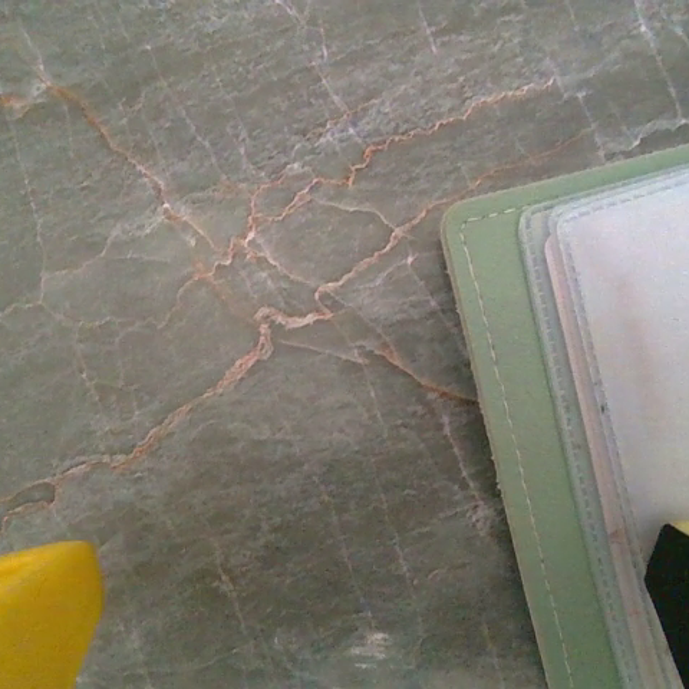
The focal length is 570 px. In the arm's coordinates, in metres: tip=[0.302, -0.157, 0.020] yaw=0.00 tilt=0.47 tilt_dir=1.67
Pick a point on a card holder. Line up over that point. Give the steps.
Card holder: at (504, 432)
Where the gripper would land: (378, 532)
Offset right in the image ≈ 0.023 m
Offset up in the image ≈ 0.019 m
Image right, in the arm's axes = (cos(yaw), sin(yaw)) = (cos(0.00), sin(0.00)) = (1.000, 0.000)
Image up, in the arm's axes = (-sin(yaw), cos(yaw)) = (0.000, 1.000)
Move = offset right × image right + offset up × image up = 0.023 × (1.000, 0.000) + 0.019 × (0.000, 1.000) = (0.023, 0.019) m
Target = tip + move = (0.302, -0.157) + (0.023, 0.019) = (0.325, -0.138) m
Length of the move = √(0.023² + 0.019²) = 0.030 m
Lined up already (within 0.02 m)? 0.030 ≥ 0.02, so no
